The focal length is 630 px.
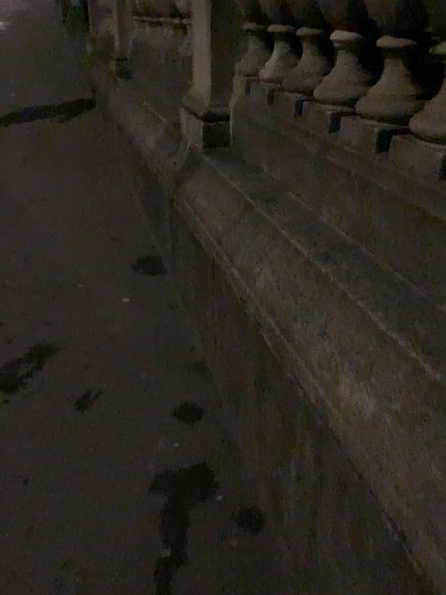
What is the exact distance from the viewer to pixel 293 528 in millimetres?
1396

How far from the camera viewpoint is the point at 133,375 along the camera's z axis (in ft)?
7.36

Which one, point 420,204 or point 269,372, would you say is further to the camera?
point 269,372

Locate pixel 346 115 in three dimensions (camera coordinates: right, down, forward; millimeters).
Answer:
(309, -456, 1581)

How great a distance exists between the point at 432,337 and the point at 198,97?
5.43ft

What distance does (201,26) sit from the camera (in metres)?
2.35

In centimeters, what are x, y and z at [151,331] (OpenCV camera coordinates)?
(-29, 14, 251)

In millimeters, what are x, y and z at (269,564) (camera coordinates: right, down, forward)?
(110, 633, 1487)

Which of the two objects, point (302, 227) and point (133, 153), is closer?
point (302, 227)

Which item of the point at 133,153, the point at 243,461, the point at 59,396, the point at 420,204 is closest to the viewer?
the point at 420,204

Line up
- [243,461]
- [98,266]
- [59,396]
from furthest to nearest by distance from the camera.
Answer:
[98,266], [59,396], [243,461]

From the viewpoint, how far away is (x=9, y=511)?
67.0 inches

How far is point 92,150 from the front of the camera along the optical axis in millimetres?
4763

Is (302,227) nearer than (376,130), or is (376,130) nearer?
(376,130)

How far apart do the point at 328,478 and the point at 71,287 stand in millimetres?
1949

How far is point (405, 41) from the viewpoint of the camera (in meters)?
1.35

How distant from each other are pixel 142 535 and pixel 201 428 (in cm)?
44

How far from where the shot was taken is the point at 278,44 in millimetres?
2060

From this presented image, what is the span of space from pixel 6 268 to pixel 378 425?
8.08ft

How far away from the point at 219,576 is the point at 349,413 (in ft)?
2.18

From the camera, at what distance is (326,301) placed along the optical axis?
4.32 ft

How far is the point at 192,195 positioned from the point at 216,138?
25 centimetres

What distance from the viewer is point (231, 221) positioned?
188 cm
